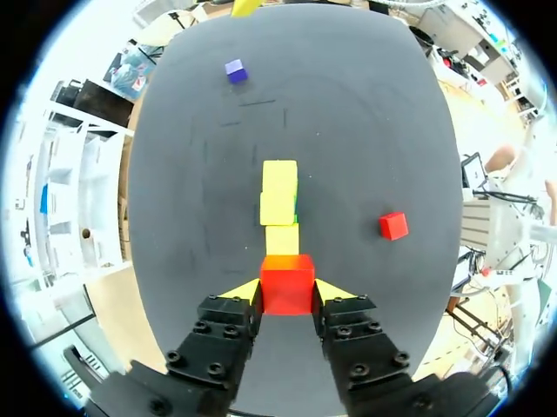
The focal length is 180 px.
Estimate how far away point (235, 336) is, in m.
0.060
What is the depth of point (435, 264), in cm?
23.6
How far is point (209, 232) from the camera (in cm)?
26.8
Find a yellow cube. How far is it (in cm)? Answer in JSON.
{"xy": [281, 238], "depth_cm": 16.8}
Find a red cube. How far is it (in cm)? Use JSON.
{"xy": [393, 225], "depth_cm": 21.4}
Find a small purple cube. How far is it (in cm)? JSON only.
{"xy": [237, 73], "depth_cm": 23.3}
